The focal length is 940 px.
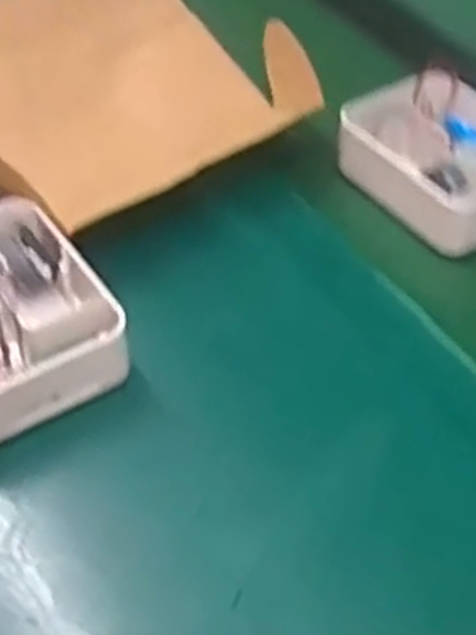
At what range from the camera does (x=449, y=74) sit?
0.663m

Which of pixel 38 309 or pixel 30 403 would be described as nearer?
pixel 30 403

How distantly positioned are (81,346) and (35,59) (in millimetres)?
261

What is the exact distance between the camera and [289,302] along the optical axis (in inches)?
21.72

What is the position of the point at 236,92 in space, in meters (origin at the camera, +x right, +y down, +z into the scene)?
(-0.001, -0.157, 0.677)

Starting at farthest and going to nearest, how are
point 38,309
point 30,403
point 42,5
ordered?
point 42,5 → point 38,309 → point 30,403

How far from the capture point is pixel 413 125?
2.167ft

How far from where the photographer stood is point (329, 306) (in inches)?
21.66

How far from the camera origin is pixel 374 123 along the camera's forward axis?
2.083 feet

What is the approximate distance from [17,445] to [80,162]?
0.212 meters

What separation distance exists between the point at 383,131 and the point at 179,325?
0.677 feet

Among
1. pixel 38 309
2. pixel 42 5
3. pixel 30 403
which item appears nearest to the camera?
pixel 30 403

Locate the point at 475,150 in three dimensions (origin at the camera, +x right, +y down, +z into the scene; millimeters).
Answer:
(155, -108, 616)

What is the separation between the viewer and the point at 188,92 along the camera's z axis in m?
0.667

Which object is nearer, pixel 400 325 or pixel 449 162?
pixel 400 325

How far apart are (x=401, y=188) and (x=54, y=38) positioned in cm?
26.4

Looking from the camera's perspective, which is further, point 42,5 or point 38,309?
point 42,5

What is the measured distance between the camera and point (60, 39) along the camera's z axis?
0.670 metres

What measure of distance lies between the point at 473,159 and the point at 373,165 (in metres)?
0.064

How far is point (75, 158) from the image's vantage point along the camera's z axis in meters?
0.623

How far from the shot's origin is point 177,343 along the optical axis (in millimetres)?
529

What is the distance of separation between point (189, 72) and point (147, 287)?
0.202 metres

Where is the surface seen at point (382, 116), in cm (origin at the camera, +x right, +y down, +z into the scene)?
(9.7, -13.4, 64.0)
